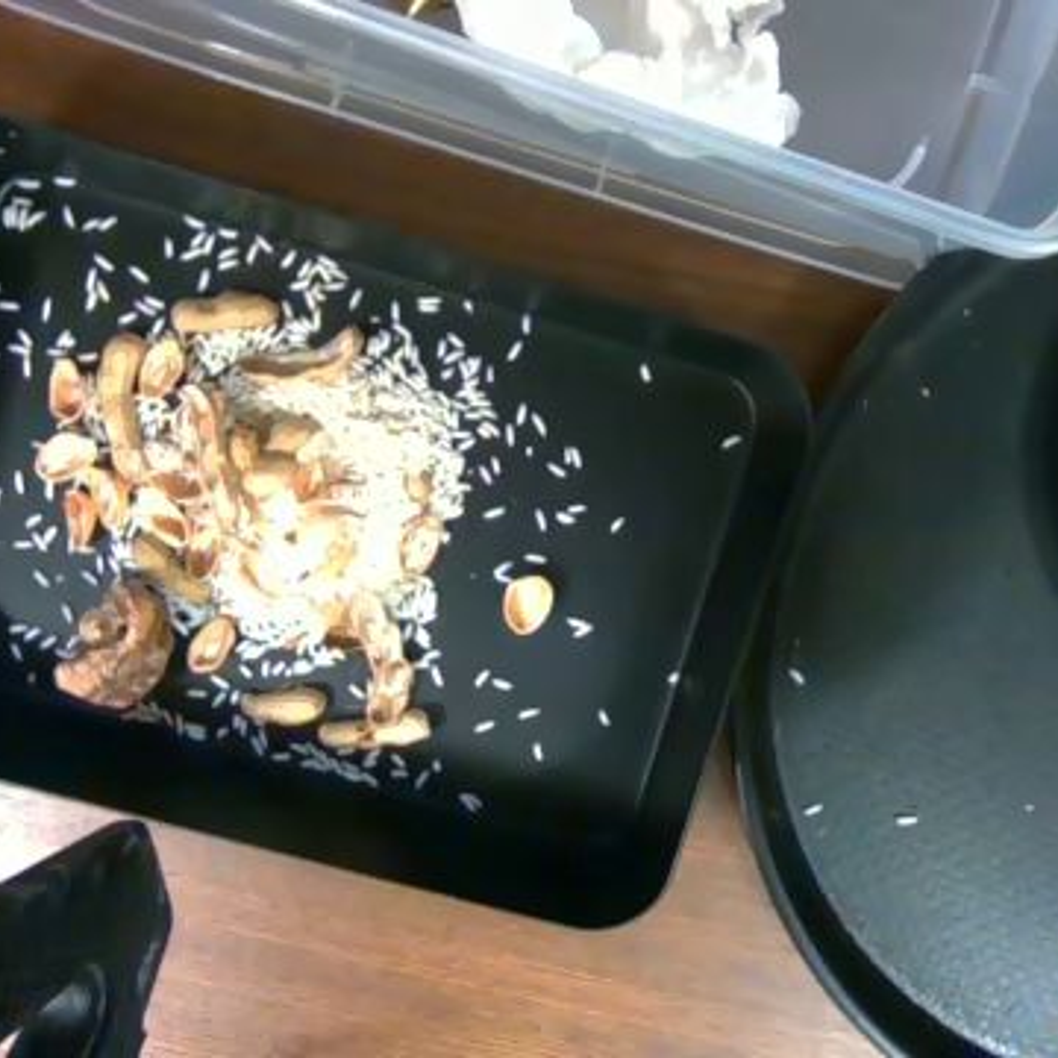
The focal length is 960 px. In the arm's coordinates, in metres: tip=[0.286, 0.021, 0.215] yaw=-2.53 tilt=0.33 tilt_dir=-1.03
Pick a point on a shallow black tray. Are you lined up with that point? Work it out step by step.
Shallow black tray: pixel (553, 847)
Spot straight below the gripper: (616, 549)
Error right in the image ~ -0.021 m
Error up in the image ~ -0.105 m
Image right, in the arm's axes = (cos(yaw), sin(yaw)) = (cos(-2.53), sin(-2.53)) = (-0.819, -0.574)
Image up, in the arm's axes = (-sin(yaw), cos(yaw)) = (0.574, -0.819)
Move = error right * image right + error up * image up = -0.021 * (-0.819, -0.574) + (-0.105) * (0.574, -0.819) = (-0.043, 0.098) m
Goal = tip + move = (0.286, 0.021) + (-0.043, 0.098) = (0.243, 0.119) m
Length of the move = sqrt((-0.043)**2 + 0.098**2) = 0.107 m
Lined up (within 0.02 m)? 0.107 >= 0.02, so no
